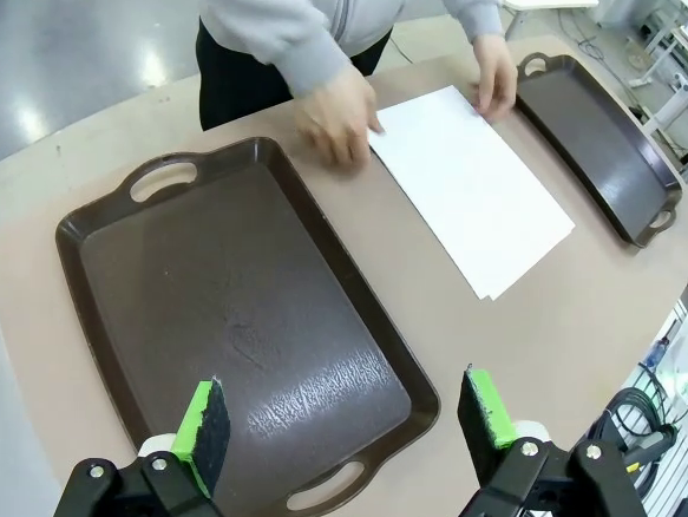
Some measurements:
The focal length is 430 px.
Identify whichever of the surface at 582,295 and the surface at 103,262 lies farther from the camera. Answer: When the surface at 582,295 and the surface at 103,262 are compared by camera distance, the farther is the surface at 582,295.
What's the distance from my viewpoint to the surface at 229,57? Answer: Seen from the camera, the surface at 229,57 lies at a depth of 61.8 centimeters.
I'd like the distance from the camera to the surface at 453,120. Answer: The estimated depth of the surface at 453,120 from the camera is 61.6 centimeters.
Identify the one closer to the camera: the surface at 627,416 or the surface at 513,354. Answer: For the surface at 627,416 versus the surface at 513,354, closer to the camera is the surface at 513,354.
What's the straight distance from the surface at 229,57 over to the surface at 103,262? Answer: The Euclidean distance from the surface at 229,57 to the surface at 103,262 measures 39.4 centimeters.
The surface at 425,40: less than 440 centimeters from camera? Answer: Yes
